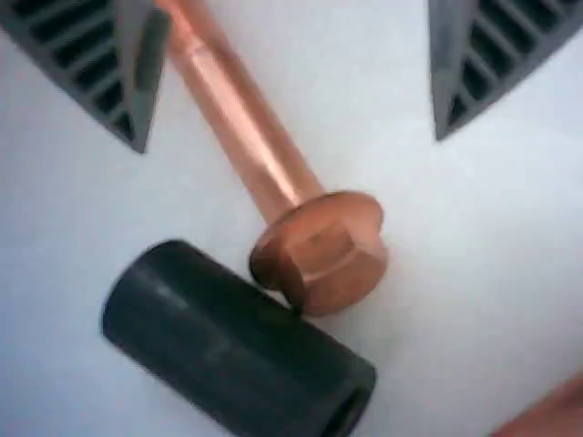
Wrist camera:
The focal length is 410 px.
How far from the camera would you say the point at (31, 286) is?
about 14.8 centimetres
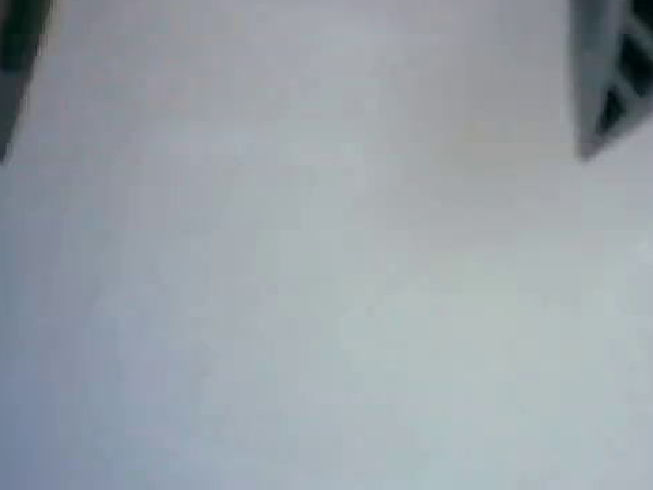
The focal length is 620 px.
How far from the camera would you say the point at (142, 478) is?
about 15.0 centimetres
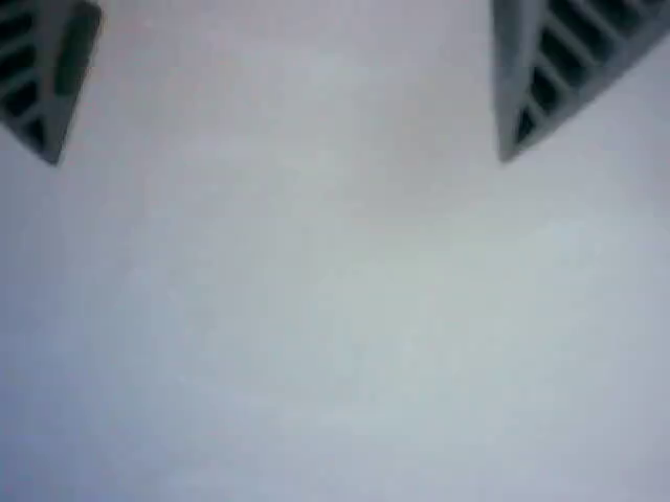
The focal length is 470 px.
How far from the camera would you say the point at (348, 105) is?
about 20.0 centimetres
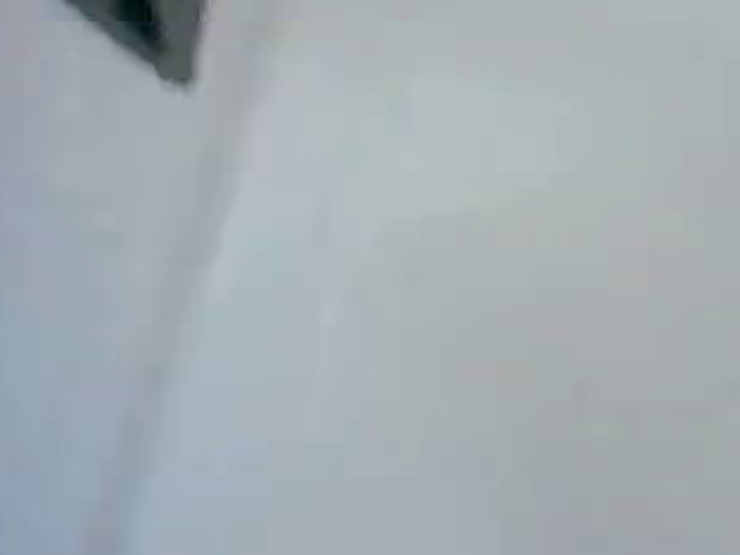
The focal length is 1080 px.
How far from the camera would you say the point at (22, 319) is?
about 16.6 centimetres
